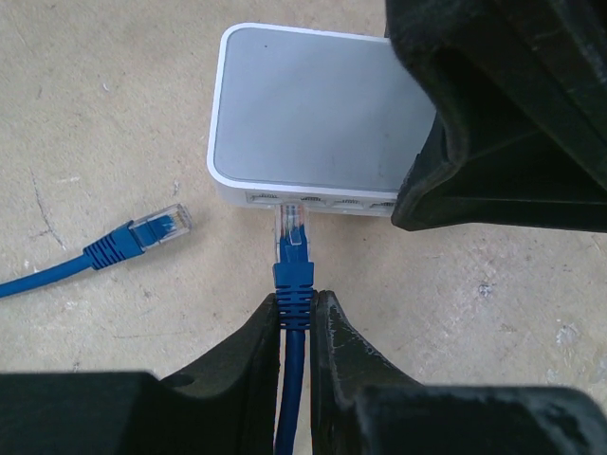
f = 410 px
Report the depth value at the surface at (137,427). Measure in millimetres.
33 millimetres
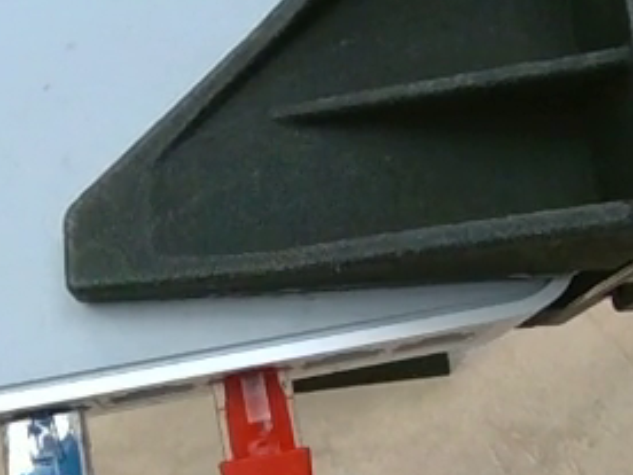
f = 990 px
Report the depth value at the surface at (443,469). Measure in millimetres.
343 millimetres
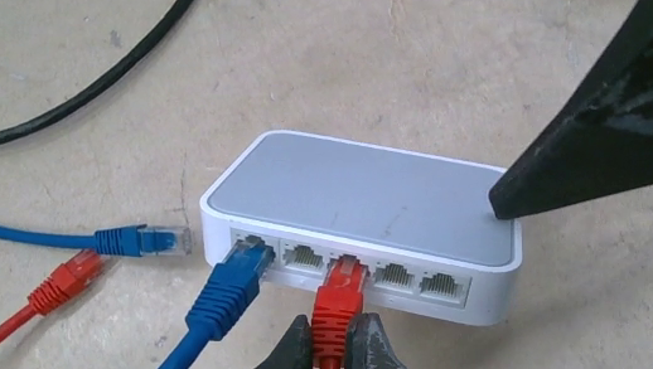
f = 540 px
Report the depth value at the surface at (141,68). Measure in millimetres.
292 millimetres
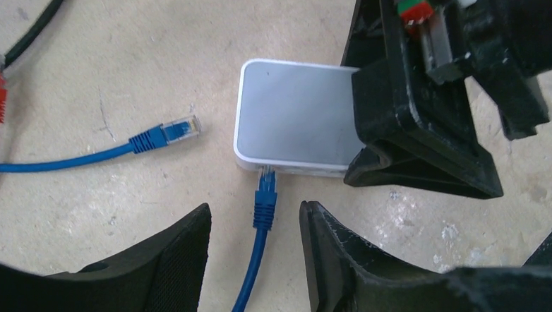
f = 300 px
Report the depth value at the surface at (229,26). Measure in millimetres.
222 millimetres
